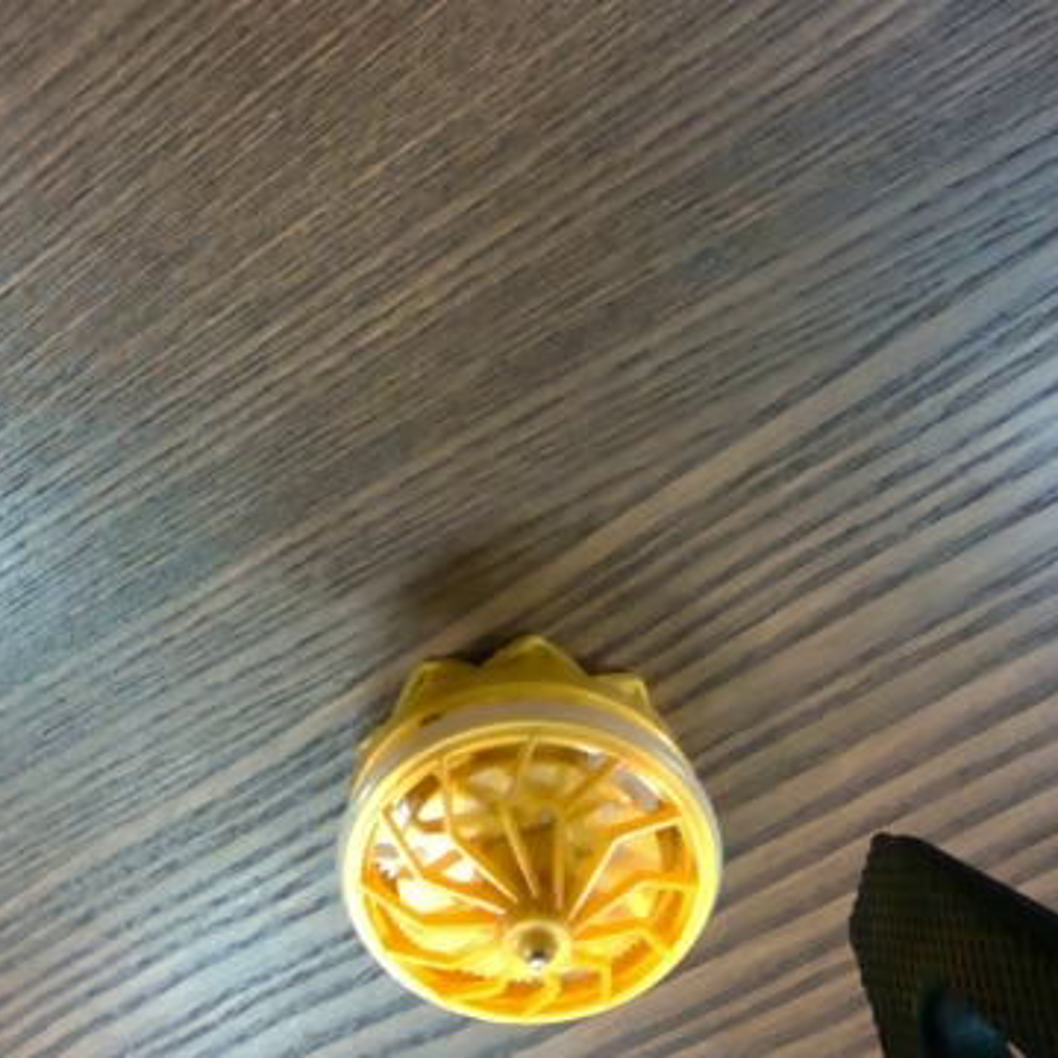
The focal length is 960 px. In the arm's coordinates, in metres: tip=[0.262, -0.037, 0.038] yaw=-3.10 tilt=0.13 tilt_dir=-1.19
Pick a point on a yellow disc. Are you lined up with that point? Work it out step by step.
Yellow disc: at (527, 833)
Spot straight below the gripper: (402, 701)
Offset right in the image ≈ 0.017 m
Offset up in the image ≈ -0.012 m
Image right, in the arm's axes = (cos(yaw), sin(yaw)) = (cos(-3.10), sin(-3.10)) = (-0.999, -0.042)
Image up, in the arm's axes = (-sin(yaw), cos(yaw)) = (0.042, -0.999)
Move = offset right · image right + offset up · image up = 0.017 · (-0.999, -0.042) + (-0.012) · (0.042, -0.999) = (-0.017, 0.011) m
Target = tip + move = (0.262, -0.037) + (-0.017, 0.011) = (0.245, -0.026) m
Distance to move = √((-0.017)² + 0.011²) = 0.02025 m
Lined up (within 0.02 m)? 0.02025 ≥ 0.02, so no
